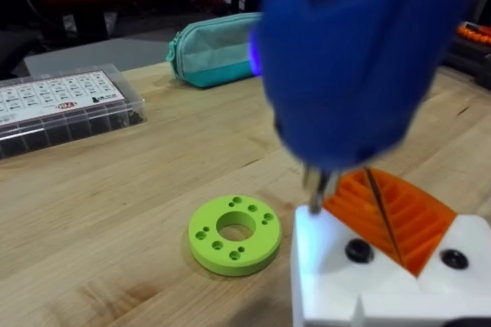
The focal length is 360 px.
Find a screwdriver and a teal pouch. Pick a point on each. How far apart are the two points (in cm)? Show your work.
Screwdriver: at (355, 71), depth ~ 7.4 cm
Teal pouch: at (211, 50), depth ~ 57.6 cm
Difference across the image ~ 20.2 cm
Depth difference = 57.6 - 7.4 = 50.2 cm
Straight-line distance = sqrt(difference across the image**2 + depth difference**2) = sqrt(20.2**2 + 50.2**2) = 54.1 cm
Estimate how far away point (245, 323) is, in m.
0.296
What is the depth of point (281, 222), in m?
0.383
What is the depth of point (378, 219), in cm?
11.5
